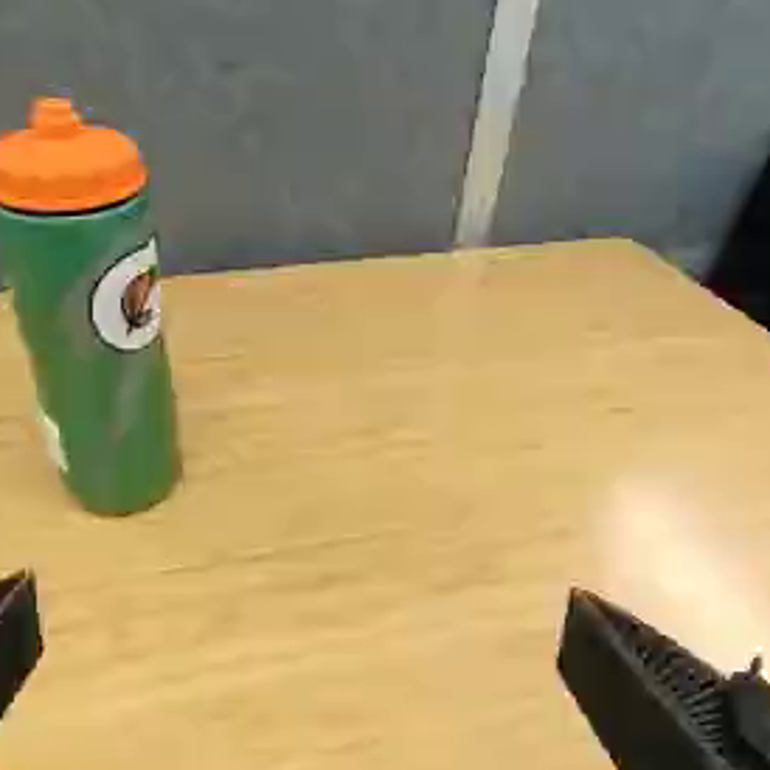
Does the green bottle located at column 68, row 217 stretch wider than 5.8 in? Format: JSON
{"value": false}
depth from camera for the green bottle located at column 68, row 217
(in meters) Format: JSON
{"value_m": 0.283}
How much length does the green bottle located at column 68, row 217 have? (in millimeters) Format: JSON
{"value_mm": 215}
